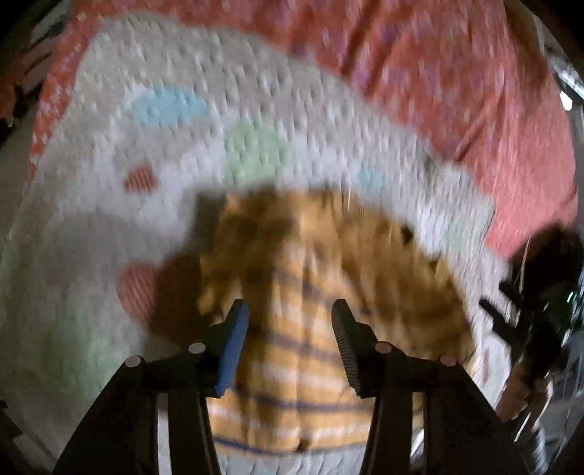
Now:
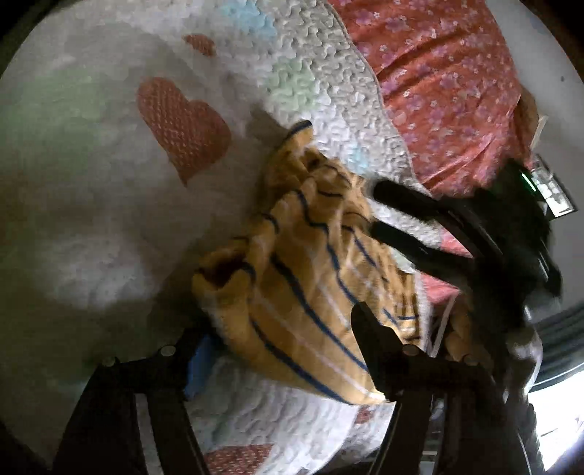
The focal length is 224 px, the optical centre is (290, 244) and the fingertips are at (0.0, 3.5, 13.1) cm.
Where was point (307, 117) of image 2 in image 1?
[290, 171]
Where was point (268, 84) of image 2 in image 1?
[229, 171]
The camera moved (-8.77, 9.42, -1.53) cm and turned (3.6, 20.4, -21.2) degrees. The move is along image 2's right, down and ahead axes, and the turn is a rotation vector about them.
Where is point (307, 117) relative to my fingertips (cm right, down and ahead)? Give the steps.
Same point in image 1: (290, 171)
Lens distortion: significant, but it mostly cancels in the depth
With the camera's turn undone = (290, 171) rotated by (-3.6, -20.4, 21.2) degrees = (235, 173)
Disparity in x = 235 − 307 = -72 px
Pixels from centre = 235 − 290 = -55 px
Depth = (focal length × move right − pixels from centre × move ahead) ÷ disparity = (224 × (-8.77) − (-55) × (-1.53)) ÷ (-72) = (-1964.48 − 84.15) ÷ (-72) = -2048.63 ÷ (-72) = 28.5 cm
Right of the camera ≈ 2.4 cm
Down from the camera ≈ -18.4 cm
Offset = (right, down, depth) − fingertips = (2.4, -18.4, 28.5) − (0.0, 3.5, 13.1) = (2.4, -21.9, 15.4) cm
Would closing now pinch that exact spot? no
